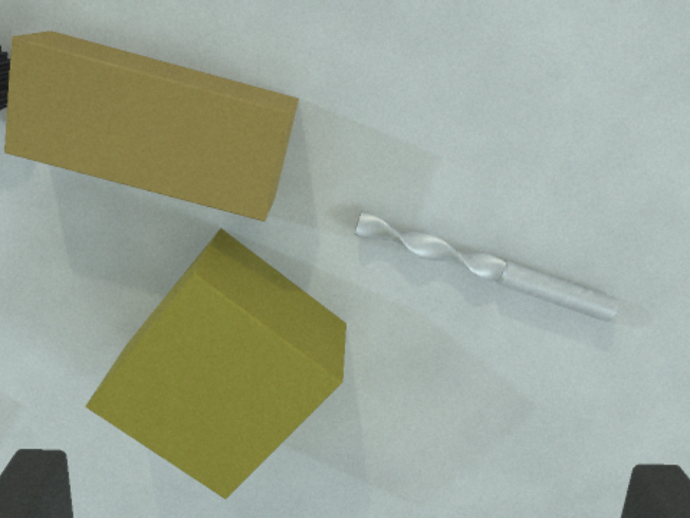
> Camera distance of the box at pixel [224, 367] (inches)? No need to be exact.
9 inches
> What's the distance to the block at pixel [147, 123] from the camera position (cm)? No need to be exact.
21 centimeters
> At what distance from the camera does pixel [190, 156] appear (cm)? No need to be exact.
21 centimeters
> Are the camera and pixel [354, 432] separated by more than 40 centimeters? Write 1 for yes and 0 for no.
0
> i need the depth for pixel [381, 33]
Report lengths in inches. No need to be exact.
9 inches
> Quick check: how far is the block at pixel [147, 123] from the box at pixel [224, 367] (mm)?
84 millimeters
